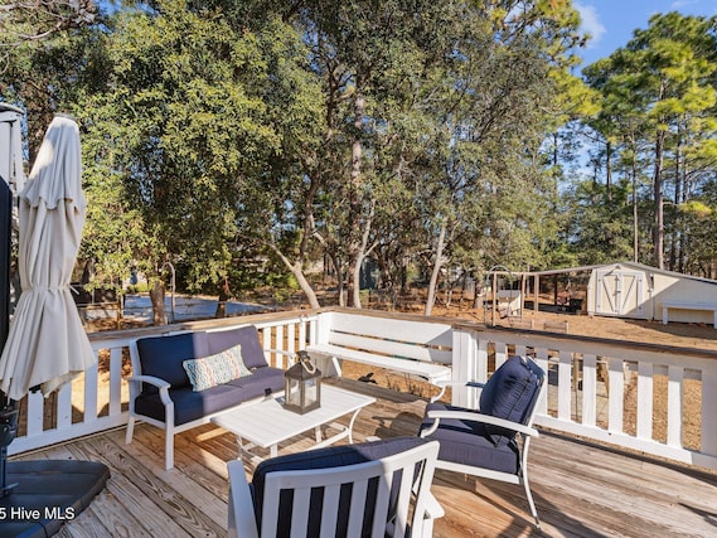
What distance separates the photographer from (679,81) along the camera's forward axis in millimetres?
16119

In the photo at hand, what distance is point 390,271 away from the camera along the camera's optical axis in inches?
577

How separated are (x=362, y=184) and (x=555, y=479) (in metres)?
6.56

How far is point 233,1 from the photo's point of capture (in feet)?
20.0

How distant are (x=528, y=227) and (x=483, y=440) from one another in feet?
36.8

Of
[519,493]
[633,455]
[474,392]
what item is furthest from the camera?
[474,392]

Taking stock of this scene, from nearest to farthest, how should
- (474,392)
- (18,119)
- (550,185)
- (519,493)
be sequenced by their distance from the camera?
(18,119) → (519,493) → (474,392) → (550,185)

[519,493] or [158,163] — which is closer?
[519,493]

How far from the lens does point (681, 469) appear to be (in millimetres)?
2853

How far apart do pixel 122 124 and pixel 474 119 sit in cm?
834

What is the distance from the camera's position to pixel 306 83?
6.69m

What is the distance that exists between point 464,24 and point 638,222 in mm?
16686

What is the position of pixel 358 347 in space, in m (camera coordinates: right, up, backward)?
(0.00, -0.95, -4.89)

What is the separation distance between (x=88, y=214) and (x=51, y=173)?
3.89m

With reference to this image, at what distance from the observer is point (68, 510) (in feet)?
7.25

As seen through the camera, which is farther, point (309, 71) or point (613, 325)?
point (613, 325)

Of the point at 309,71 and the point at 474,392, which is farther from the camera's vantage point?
the point at 309,71

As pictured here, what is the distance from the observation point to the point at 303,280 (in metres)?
8.99

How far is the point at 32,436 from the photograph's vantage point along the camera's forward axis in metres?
3.01

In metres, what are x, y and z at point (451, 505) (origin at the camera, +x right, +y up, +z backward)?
(0.56, -1.42, -2.40)

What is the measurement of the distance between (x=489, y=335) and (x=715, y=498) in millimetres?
1806

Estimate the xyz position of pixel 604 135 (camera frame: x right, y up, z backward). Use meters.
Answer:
(11.57, 6.29, -18.74)

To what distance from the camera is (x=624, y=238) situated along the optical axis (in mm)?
18765
